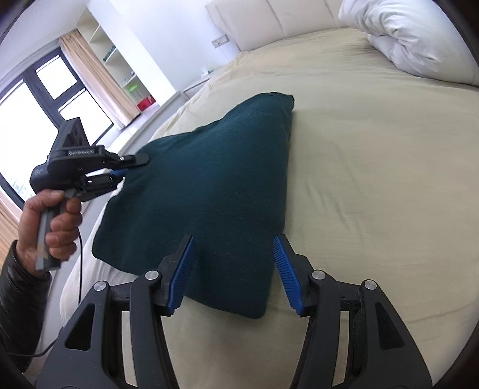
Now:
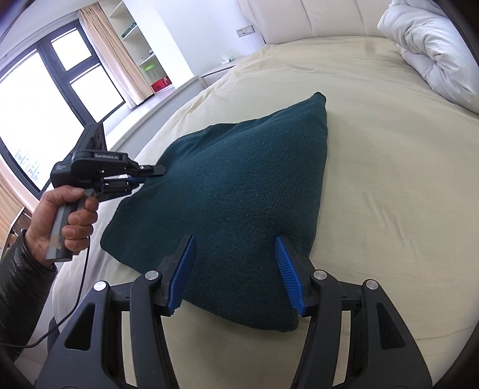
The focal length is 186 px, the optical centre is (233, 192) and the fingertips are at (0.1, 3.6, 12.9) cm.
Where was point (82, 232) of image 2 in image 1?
[67, 238]
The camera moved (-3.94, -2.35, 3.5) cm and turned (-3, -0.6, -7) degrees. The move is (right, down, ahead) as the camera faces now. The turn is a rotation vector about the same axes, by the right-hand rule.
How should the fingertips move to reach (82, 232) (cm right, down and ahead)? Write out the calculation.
Same point in image 1: (67, 238)
Lens distortion: too large to triangulate
Depth by eye ≈ 18.6 cm
Right of the camera ≈ -20.5 cm
Down from the camera ≈ 5.6 cm
Offset = (right, down, depth) - fingertips = (-20.5, 5.6, 18.6) - (0.1, 3.6, 12.9) = (-20.6, 2.0, 5.7) cm
Between the fingers? no
